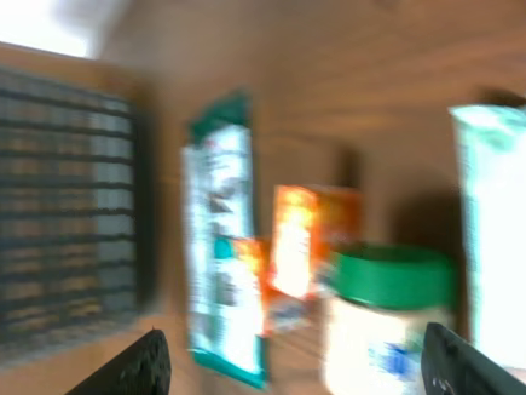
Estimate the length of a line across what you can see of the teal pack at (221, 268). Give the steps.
Actual size ~ 29.8 cm
Endpoints: (212, 106), (228, 375)
Size in the image = sqrt((228 - 212)**2 + (375 - 106)**2) = 269 px
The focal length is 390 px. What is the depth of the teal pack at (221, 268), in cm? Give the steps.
Depth = focal length * actual size / size in the image = 390 * 29.8 / 269 = 43.2 cm
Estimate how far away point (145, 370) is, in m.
0.081
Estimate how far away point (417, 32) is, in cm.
24.4
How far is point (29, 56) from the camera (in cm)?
86.8
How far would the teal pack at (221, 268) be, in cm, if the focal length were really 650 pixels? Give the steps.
Depth = focal length * actual size / size in the image = 650 * 29.8 / 269 = 72.0 cm
